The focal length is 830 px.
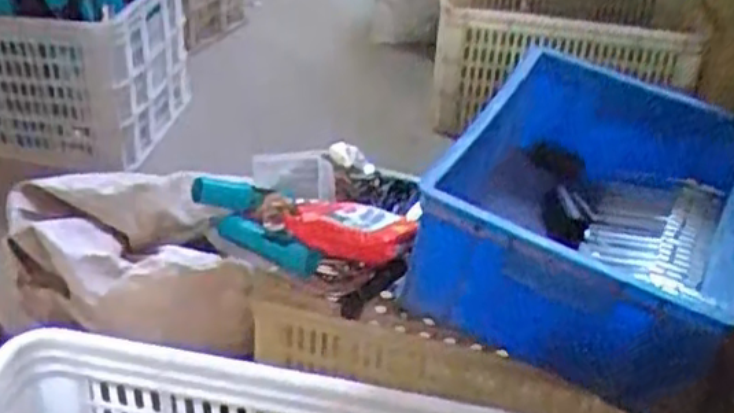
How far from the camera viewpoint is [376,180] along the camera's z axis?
0.99 m

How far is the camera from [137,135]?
56.72 inches

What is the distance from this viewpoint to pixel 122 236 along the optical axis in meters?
0.98

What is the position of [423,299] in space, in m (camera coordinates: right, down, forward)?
(0.057, 0.095, 0.845)

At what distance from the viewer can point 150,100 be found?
1391mm

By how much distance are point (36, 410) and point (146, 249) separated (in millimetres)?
300

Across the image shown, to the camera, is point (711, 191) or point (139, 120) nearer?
point (711, 191)

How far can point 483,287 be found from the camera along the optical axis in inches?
31.58

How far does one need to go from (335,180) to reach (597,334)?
1.201 feet

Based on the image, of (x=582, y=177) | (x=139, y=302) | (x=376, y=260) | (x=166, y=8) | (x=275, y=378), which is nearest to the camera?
(x=275, y=378)

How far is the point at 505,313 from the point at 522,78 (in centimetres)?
30.5

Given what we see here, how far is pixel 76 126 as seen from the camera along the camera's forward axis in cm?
138.5

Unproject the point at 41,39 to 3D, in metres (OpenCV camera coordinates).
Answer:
(-0.472, -0.243, 1.220)

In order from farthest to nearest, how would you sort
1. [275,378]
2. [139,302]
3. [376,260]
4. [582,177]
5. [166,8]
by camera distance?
[166,8], [582,177], [139,302], [376,260], [275,378]

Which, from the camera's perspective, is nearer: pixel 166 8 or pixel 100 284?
pixel 100 284

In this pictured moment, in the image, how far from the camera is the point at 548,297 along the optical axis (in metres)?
0.76

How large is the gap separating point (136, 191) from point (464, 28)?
776 millimetres

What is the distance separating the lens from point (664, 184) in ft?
3.38

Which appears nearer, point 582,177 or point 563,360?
point 563,360

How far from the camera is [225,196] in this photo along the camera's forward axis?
909 millimetres

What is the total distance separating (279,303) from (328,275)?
69 mm

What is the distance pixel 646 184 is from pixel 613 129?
8.0cm

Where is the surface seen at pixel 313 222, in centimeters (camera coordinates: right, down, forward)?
(-5.3, 1.6, 82.4)
